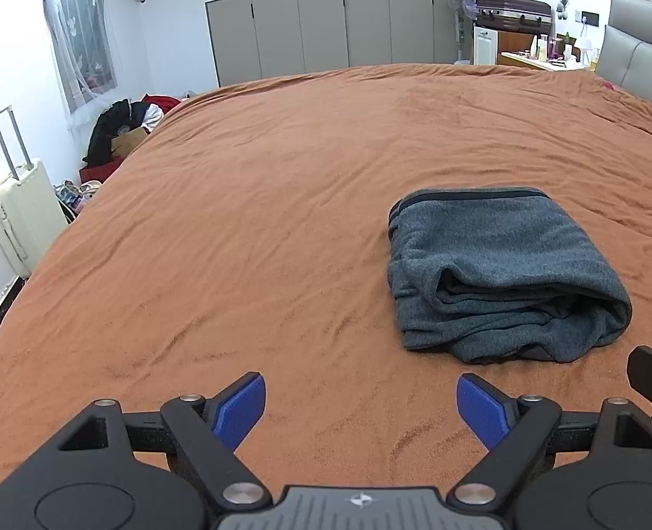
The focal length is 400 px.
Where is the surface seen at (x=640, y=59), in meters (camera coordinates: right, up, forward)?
(1.406, 0.987, 1.213)

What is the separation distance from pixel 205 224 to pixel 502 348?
494mm

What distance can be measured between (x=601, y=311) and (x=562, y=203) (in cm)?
29.8

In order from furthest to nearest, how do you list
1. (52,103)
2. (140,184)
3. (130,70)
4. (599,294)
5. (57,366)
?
(130,70)
(52,103)
(140,184)
(57,366)
(599,294)

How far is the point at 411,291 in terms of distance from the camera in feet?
1.340

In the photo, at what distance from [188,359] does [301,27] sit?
148.85 inches

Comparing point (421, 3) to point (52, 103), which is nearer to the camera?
point (52, 103)

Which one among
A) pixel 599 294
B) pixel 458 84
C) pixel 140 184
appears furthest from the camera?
pixel 458 84

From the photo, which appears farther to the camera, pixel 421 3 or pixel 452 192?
pixel 421 3

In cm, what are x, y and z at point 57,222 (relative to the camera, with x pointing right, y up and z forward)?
(-140.8, 24.0, 172.6)

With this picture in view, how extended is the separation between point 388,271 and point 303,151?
0.476m

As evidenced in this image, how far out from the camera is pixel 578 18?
5.876ft

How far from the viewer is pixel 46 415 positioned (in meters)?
0.353

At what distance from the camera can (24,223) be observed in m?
1.455

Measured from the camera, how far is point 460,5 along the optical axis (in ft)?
9.664

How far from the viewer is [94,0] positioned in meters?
2.231

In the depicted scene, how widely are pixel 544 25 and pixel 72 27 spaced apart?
3.286m

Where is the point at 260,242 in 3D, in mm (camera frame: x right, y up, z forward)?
(-96, 34, 583)

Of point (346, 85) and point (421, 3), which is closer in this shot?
point (346, 85)

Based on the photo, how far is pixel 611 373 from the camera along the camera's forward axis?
32.2 centimetres

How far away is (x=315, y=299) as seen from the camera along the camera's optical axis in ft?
1.566

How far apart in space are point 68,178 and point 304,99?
74.02 inches

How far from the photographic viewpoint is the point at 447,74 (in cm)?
138.7
